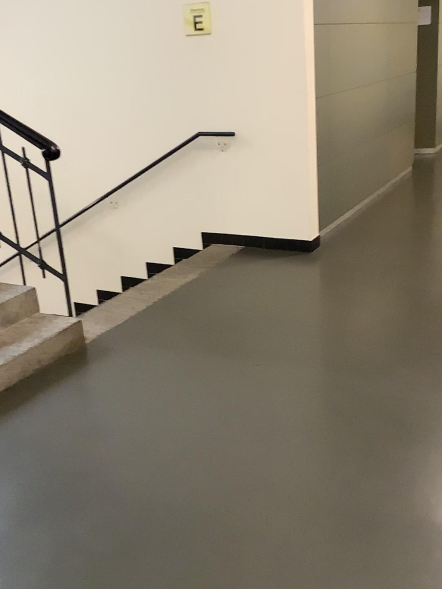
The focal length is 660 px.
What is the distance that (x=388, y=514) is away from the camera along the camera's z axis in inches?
84.3

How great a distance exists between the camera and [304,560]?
6.50 ft

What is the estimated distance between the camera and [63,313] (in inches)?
148

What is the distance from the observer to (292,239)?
492cm

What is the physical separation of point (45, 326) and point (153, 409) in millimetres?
948

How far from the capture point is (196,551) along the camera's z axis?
2.06 m

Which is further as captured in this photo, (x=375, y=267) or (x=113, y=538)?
(x=375, y=267)

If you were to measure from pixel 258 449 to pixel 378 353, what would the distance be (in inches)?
39.1

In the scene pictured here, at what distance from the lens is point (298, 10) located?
431 cm

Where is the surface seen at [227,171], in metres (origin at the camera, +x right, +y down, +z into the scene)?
(0.05, -0.94, 4.96)

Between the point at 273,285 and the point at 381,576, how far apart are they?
8.28 ft

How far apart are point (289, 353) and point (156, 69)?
8.93 feet

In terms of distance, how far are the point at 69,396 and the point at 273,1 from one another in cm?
299

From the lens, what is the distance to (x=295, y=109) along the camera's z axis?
15.1 ft

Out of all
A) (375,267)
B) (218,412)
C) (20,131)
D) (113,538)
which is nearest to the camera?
(113,538)

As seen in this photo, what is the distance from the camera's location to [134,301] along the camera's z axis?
419cm

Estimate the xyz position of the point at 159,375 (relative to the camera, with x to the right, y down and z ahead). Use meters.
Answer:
(-0.30, 0.39, 3.19)

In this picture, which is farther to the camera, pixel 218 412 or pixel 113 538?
pixel 218 412

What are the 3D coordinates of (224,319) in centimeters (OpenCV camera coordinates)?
(2, 14, 379)

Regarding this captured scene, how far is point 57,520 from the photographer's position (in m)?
2.24

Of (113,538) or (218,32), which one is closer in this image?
(113,538)

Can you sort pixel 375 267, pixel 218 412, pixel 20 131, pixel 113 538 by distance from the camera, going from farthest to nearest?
pixel 375 267
pixel 20 131
pixel 218 412
pixel 113 538

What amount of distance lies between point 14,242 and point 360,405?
2.10 m
